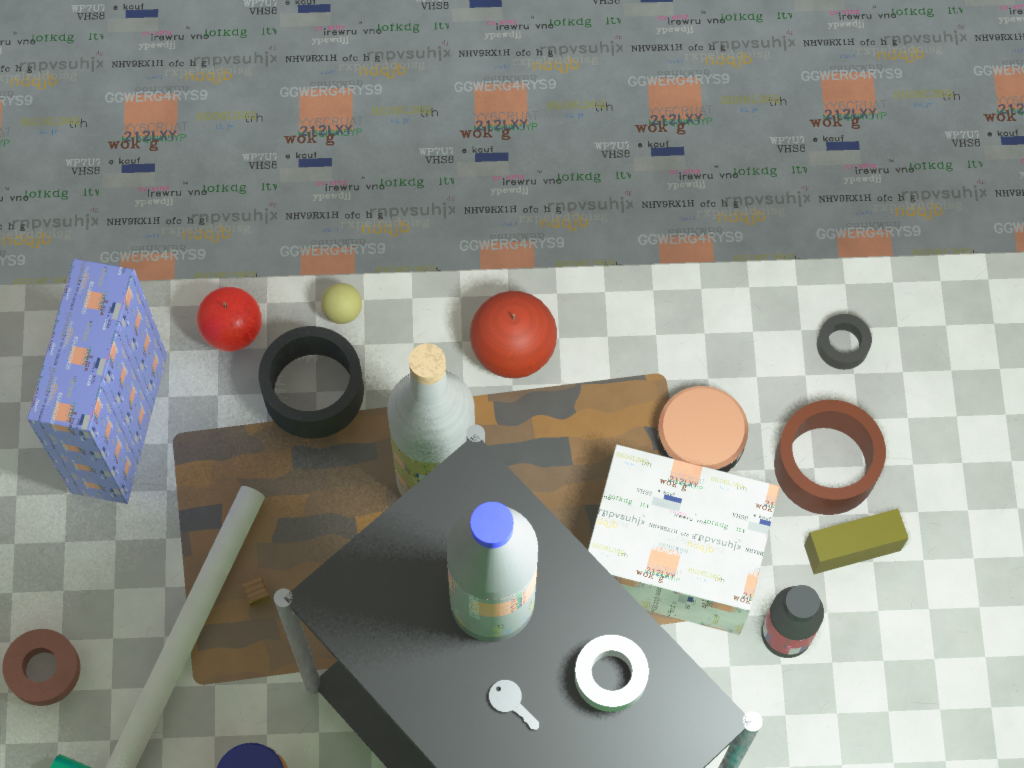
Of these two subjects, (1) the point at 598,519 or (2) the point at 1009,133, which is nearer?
(1) the point at 598,519

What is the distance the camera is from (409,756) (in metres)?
1.957

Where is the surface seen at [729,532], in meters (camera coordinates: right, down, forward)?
(0.196, 0.134, 1.956)

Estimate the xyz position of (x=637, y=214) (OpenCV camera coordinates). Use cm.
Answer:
(17.7, -23.9, 307.0)

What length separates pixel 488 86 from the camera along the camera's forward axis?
3.140 meters

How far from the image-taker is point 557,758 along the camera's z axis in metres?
1.662

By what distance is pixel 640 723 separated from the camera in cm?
167.2

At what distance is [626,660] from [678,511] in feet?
0.997

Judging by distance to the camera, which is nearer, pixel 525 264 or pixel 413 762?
pixel 413 762

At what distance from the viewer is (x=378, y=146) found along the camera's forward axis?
3104 mm

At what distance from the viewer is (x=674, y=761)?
1.662 metres

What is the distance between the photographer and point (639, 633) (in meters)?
1.697

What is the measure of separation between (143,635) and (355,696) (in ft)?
0.681

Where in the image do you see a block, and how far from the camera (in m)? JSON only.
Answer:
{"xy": [256, 592], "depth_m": 2.003}

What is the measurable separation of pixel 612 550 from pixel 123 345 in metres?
0.472

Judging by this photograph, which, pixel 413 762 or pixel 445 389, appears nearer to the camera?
pixel 445 389

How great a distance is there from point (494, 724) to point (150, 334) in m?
0.566

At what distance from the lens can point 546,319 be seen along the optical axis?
6.736ft
